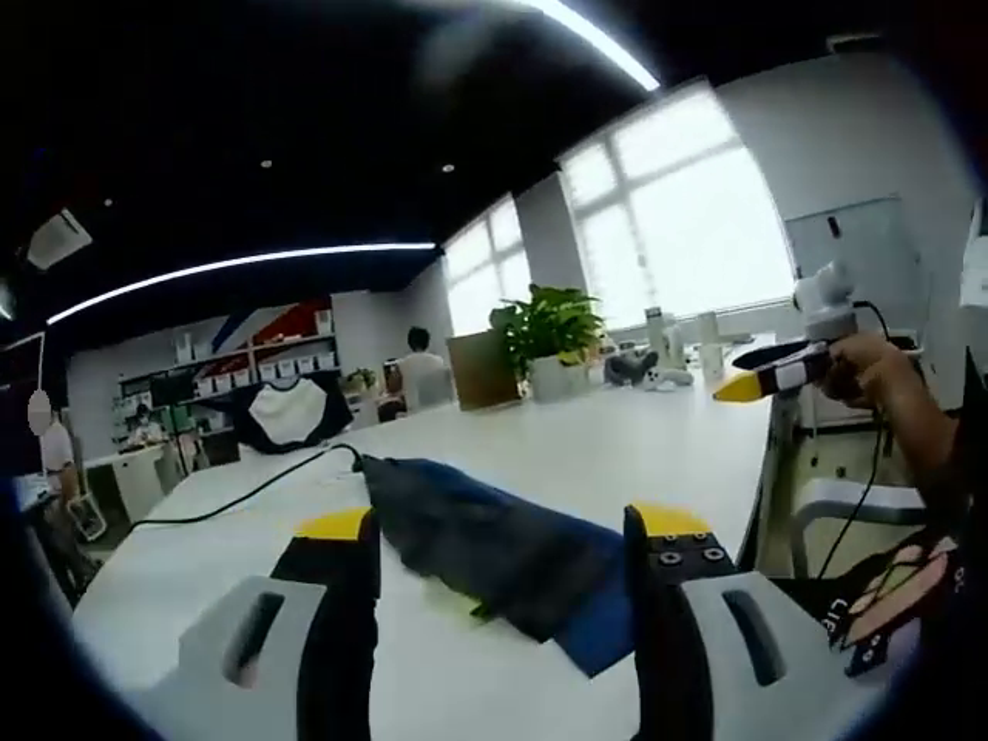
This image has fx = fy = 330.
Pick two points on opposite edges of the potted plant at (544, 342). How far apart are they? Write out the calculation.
Physical size ≈ 32.1 cm
Opposite edges: (508, 360), (597, 318)
Apparent size = √((597 − 508)² + (360 − 318)²) = 98 px
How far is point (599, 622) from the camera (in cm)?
13.6
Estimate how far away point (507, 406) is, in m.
1.003
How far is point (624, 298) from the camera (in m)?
2.525
